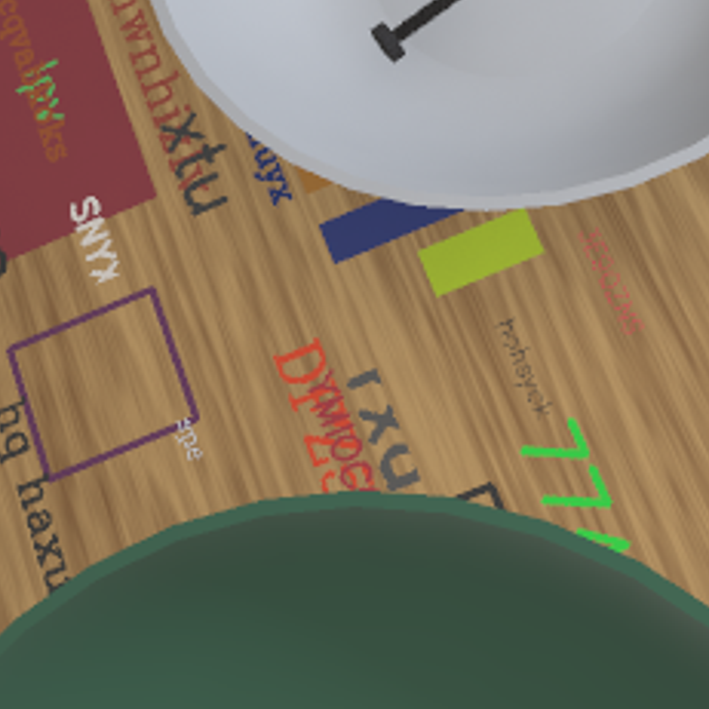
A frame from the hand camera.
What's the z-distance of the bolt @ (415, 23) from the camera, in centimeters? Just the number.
39.4
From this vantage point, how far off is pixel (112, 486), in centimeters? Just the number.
38.7
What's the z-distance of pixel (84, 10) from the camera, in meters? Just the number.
0.423
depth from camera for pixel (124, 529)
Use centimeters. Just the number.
38.4
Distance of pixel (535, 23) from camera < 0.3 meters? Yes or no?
no
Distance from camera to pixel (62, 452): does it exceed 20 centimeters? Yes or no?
yes
